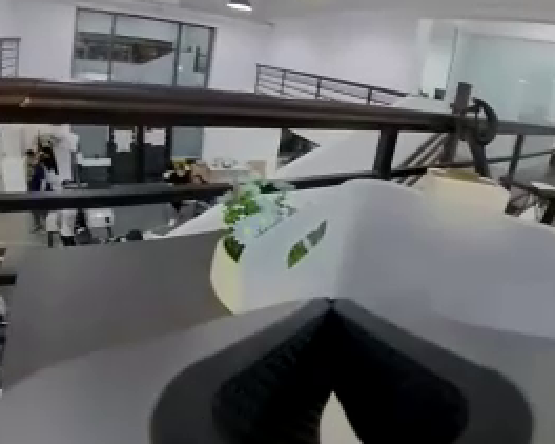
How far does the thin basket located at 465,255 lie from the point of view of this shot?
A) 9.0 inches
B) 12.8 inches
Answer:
B
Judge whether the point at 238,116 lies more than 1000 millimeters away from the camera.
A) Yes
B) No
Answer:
B
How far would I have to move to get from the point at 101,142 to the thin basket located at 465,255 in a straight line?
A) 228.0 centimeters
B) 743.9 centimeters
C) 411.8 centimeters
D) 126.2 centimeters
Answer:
B
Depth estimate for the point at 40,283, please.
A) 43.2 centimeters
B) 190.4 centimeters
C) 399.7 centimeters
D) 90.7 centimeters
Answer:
A
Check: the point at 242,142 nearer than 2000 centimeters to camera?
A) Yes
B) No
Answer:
A
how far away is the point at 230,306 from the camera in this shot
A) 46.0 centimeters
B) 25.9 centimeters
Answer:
A
